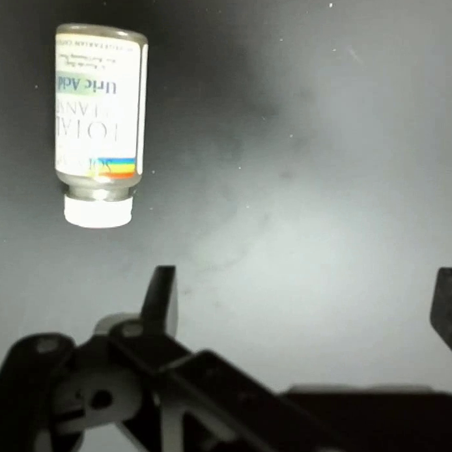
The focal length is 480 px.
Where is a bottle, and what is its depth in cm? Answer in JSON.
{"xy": [99, 50], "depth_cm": 24.5}
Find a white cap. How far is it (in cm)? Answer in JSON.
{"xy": [96, 215], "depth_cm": 27.3}
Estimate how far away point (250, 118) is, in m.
0.311
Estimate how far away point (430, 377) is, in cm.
37.9
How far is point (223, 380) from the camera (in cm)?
8.9
